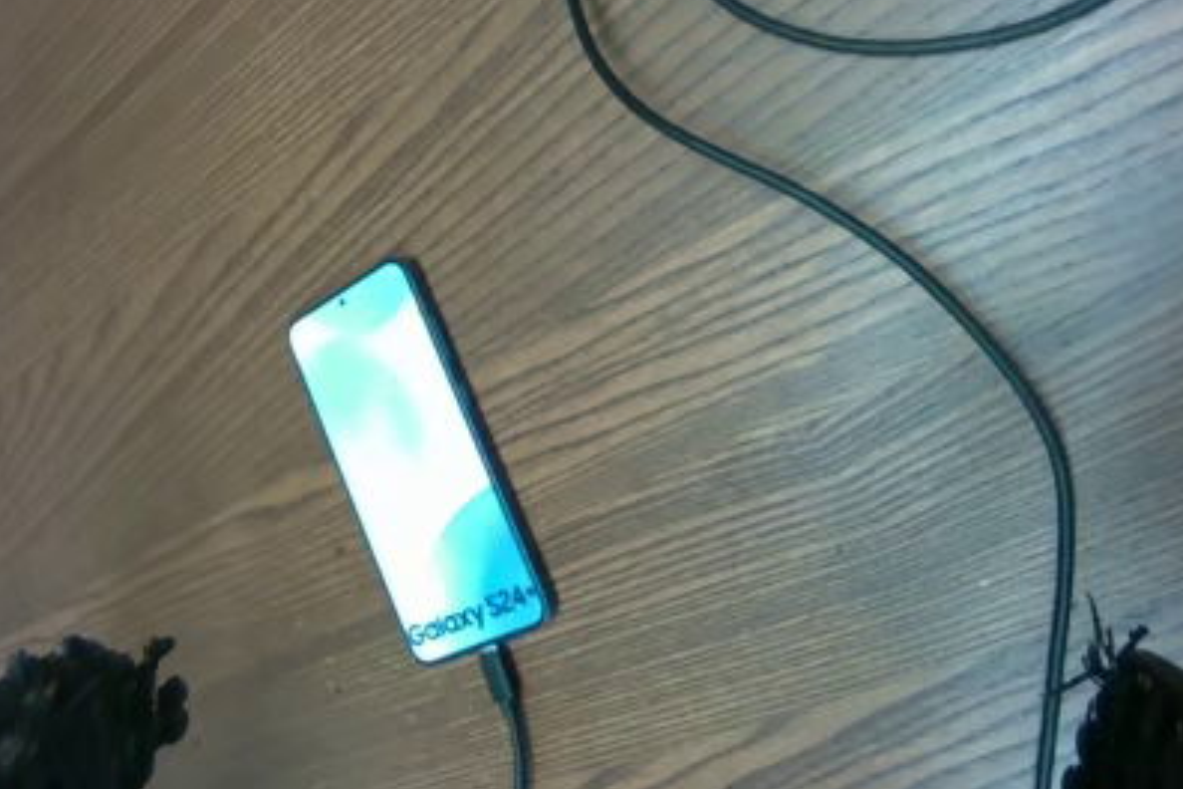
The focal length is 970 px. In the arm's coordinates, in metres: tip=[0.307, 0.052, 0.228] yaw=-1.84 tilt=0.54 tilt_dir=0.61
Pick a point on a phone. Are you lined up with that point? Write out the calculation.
Phone: pixel (392, 404)
Spot straight below the gripper: (947, 390)
Gap right in the image ≈ -0.218 m
Gap up in the image ≈ -0.021 m
Image right, in the arm's axes = (cos(yaw), sin(yaw)) = (cos(-1.84), sin(-1.84)) = (-0.266, -0.964)
Image up, in the arm's axes = (-sin(yaw), cos(yaw)) = (0.964, -0.266)
Move = gap right × image right + gap up × image up = -0.218 × (-0.266, -0.964) + (-0.021) × (0.964, -0.266) = (0.038, 0.216) m
Goal = tip + move = (0.307, 0.052) + (0.038, 0.216) = (0.345, 0.268) m
Length of the move = √(0.038² + 0.216²) = 0.219 m
Lined up (within 0.02 m)? 0.219 ≥ 0.02, so no
